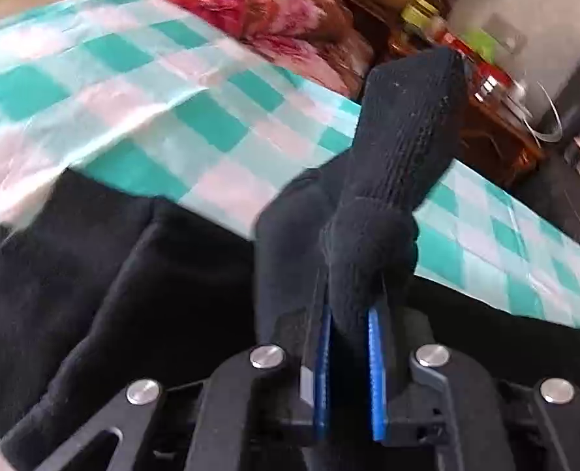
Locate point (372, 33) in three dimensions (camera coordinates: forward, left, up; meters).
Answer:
(1.189, -0.259, 0.664)

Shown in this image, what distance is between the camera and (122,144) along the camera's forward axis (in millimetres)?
251

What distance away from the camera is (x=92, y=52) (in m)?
0.295

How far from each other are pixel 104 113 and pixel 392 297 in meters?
0.249

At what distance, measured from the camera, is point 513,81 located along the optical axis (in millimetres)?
1106

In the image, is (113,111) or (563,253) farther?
(563,253)

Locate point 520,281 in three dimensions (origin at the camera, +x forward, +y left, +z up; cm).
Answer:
(37.3, -23.9, -5.5)

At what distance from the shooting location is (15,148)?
0.649 feet

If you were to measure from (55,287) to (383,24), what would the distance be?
1287 millimetres

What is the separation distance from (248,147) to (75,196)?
16.4cm

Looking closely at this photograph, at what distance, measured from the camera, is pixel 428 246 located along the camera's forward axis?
34.0 centimetres

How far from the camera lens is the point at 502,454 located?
1.97 inches

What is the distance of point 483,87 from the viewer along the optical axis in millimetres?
1049

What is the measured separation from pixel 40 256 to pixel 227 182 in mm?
149

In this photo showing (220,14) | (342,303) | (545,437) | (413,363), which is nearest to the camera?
(545,437)

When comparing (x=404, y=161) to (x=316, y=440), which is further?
(x=404, y=161)

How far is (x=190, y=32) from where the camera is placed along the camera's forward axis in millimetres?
416
